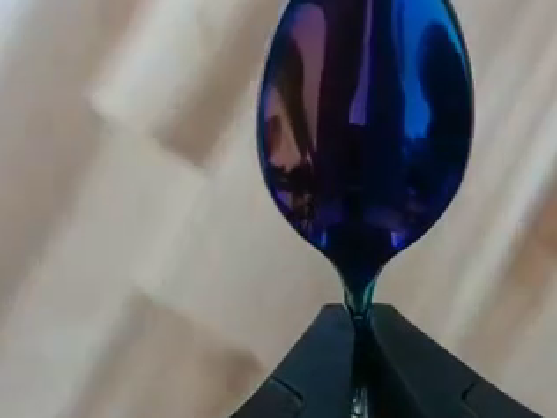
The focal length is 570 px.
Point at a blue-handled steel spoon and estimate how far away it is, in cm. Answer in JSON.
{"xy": [363, 122], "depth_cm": 9.4}
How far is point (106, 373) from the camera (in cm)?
16.2
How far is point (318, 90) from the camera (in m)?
0.094
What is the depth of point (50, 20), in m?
0.177
